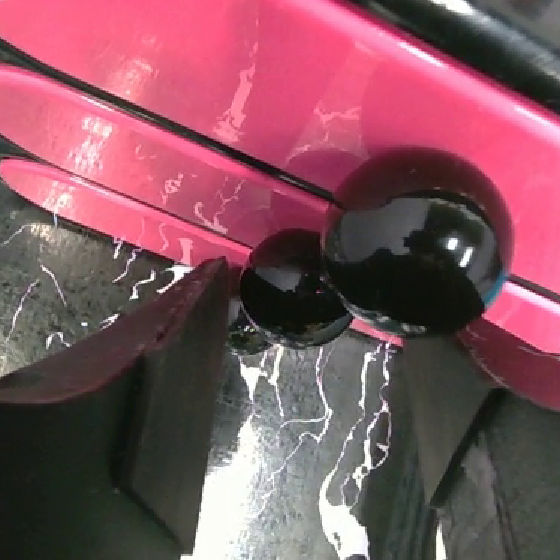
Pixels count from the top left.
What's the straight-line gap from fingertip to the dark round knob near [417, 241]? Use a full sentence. Distance from the claw tips to the dark round knob near [417, 241] is estimated at 2.7 in.
